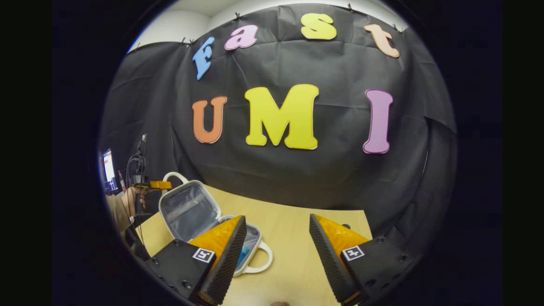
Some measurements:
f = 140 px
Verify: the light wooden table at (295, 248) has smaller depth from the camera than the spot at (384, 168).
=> Yes.
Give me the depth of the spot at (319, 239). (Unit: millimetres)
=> Roughly 98 millimetres.
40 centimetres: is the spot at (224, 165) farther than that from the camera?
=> Yes.
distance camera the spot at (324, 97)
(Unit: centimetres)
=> Estimated at 53.7 centimetres.
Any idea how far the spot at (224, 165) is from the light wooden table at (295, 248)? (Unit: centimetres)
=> About 62.1 centimetres apart.
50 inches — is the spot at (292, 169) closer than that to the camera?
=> Yes.
